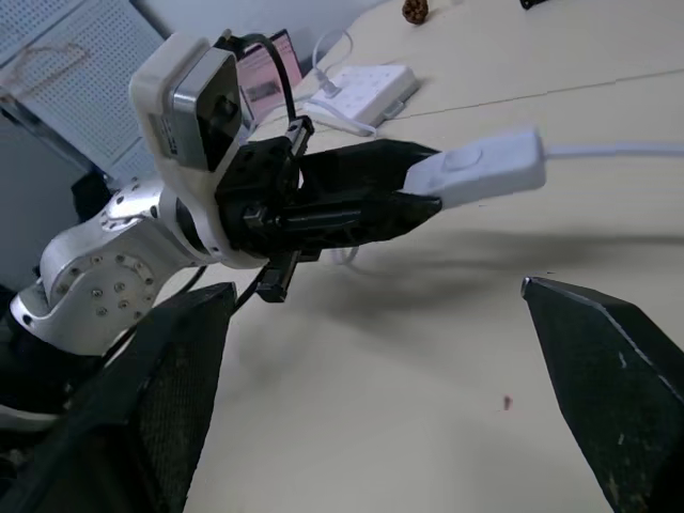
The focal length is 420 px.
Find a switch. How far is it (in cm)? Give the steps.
Pixel: (480, 169)
Edge pixels: (403, 187), (545, 155)
Size in the image = √((545 − 403)² + (187 − 155)²) = 146 px
Physical size ≈ 5.6 cm
Depth = focal length × physical size / size in the image = 420 × 5.6 / 146 = 16.1 cm
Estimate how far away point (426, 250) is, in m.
0.267
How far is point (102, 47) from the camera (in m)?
0.954
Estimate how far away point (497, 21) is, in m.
0.442
